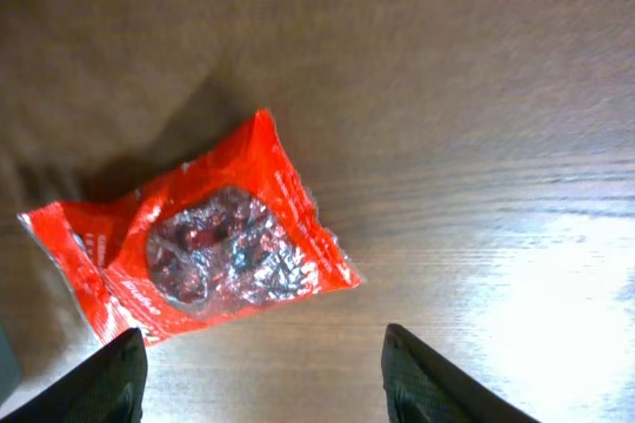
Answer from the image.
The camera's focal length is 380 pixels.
What's the straight-line gap from fingertip to the shiny red packet? Spell it out.

ten centimetres

